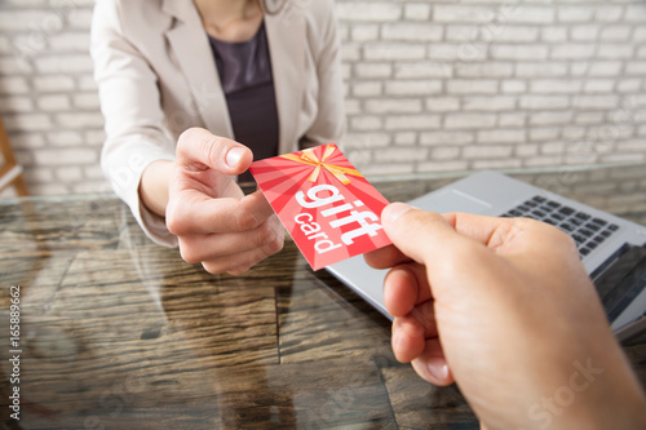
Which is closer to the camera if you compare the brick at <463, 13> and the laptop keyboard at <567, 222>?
The laptop keyboard sits closer.
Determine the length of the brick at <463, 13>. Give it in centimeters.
Estimated 19.3 cm.
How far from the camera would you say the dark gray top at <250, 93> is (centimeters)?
Around 90.9 cm.
